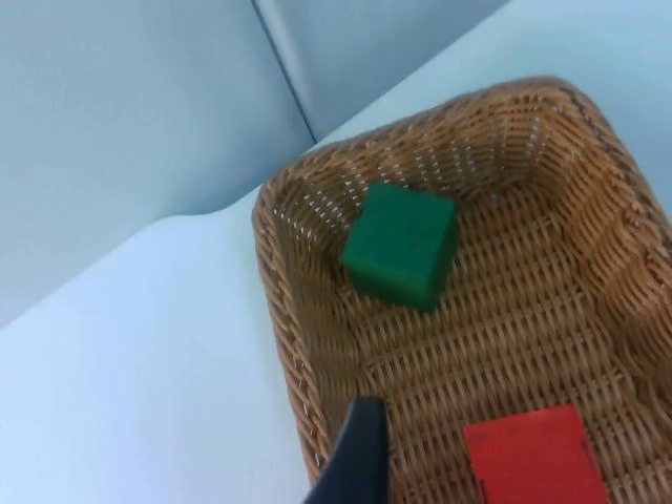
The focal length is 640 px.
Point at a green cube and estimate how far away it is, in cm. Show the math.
Position in the image: (400, 251)
Edge pixels: (385, 299), (417, 192)
Span in pixels = √((417 - 385)² + (299 - 192)²) = 112 px
Real span ≈ 6.4 cm
Depth = focal length · real span / span in pixels = 640 · 6.4 / 112 = 36.6 cm
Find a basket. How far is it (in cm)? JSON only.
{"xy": [553, 314], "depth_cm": 35.4}
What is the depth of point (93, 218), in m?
0.43
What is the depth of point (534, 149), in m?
0.37
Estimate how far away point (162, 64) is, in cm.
37.6
